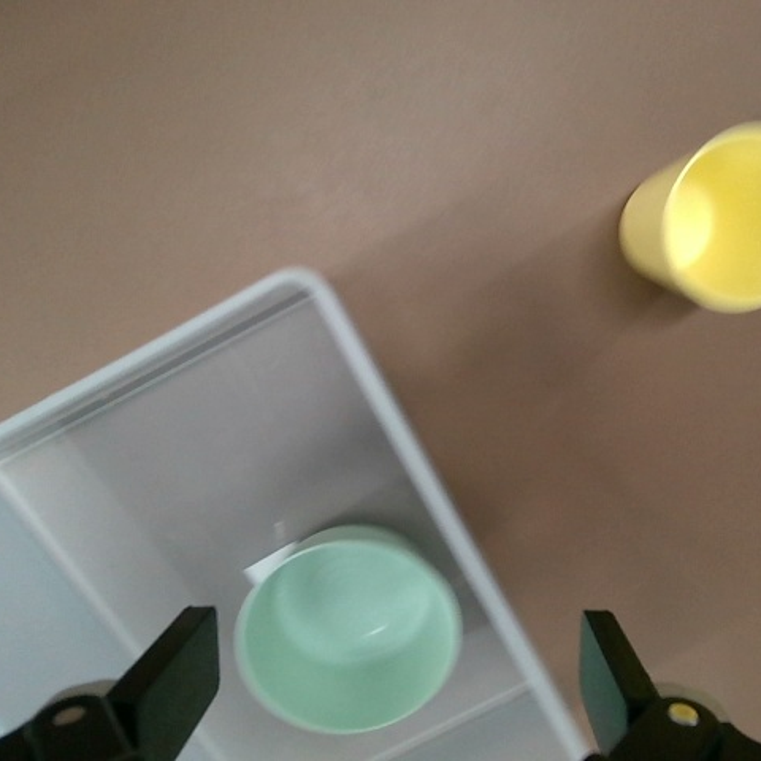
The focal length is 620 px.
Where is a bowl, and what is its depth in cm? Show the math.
Pixel: (349, 628)
Opposite edges: (285, 561), (412, 711)
Size in pixels = sqrt((412 - 285)**2 + (711 - 561)**2) = 197 px
Actual size ~ 11.5 cm
Depth = focal length * actual size / size in pixels = 620 * 11.5 / 197 = 36.2 cm
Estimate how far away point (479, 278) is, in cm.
34.5
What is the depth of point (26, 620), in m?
0.368
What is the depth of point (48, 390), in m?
0.338
